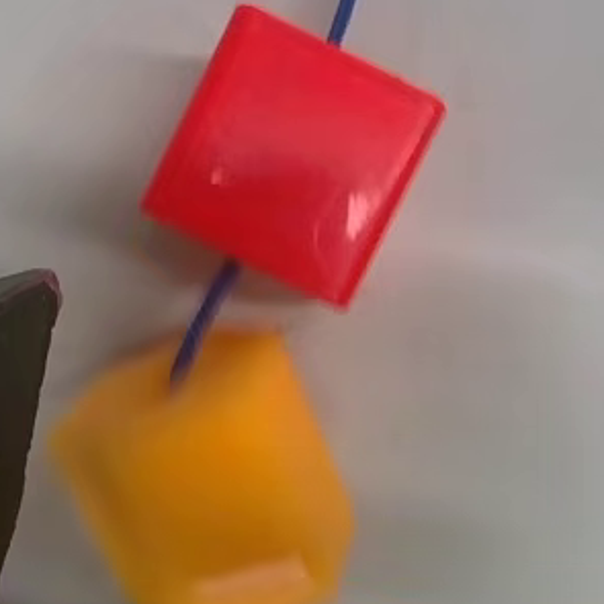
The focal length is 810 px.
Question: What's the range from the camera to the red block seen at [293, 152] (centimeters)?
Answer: Seen from the camera, the red block seen at [293, 152] lies at a depth of 9.5 cm.

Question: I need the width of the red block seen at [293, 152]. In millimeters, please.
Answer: The estimated width of the red block seen at [293, 152] is 27 mm.

